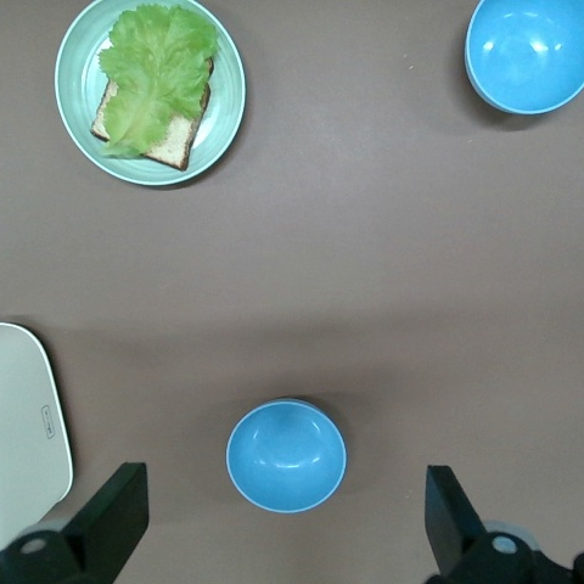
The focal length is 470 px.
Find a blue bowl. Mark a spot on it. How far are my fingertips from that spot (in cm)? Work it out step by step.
Where the fingertips would meet: at (289, 475), depth: about 16.4 cm
Blue bowl: at (286, 456), depth: about 57.2 cm
Forward = object depth - fingertip depth = 57.2 - 16.4 = 40.8 cm
Right of the fingertips: about -2.9 cm
Down from the fingertips: about 13.2 cm
Total distance = sqrt(forward^2 + right^2 + down^2) = sqrt(40.8^2 + (-2.9)^2 + 13.2^2) = 43.0 cm
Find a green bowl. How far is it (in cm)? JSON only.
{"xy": [80, 82], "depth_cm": 50.4}
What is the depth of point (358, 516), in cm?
59.9
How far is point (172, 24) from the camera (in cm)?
47.7
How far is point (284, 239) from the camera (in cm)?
54.2
